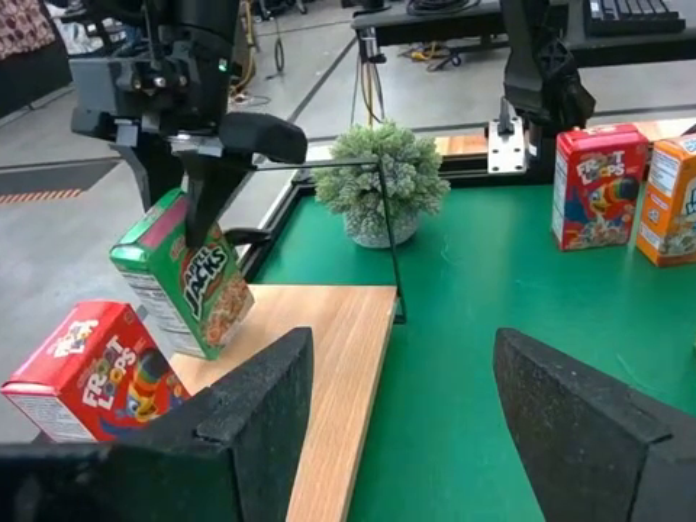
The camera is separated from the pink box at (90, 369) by 28.1 centimetres.
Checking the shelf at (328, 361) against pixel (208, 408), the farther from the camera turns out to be the shelf at (328, 361).
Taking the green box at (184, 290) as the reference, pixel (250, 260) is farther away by 22.5 centimetres.
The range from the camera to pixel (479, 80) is 346.8 centimetres.
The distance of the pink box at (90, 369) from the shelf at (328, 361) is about 17.8 centimetres.
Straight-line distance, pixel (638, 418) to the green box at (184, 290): 34.8 centimetres.
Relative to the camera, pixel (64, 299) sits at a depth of 218.3 centimetres.
